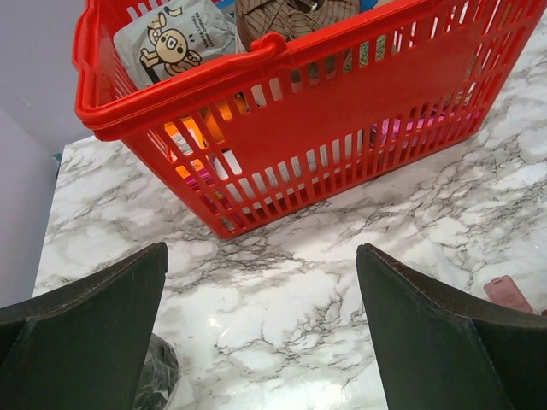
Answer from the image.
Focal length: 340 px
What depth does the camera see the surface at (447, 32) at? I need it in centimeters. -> About 29.2 cm.
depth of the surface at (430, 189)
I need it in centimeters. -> It's roughly 42.5 cm from the lens.
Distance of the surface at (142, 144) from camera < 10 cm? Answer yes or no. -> no
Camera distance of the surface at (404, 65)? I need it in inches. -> It's roughly 12.0 in from the lens.
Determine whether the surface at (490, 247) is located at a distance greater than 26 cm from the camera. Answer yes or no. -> yes
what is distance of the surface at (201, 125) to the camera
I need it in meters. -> About 0.279 m from the camera.
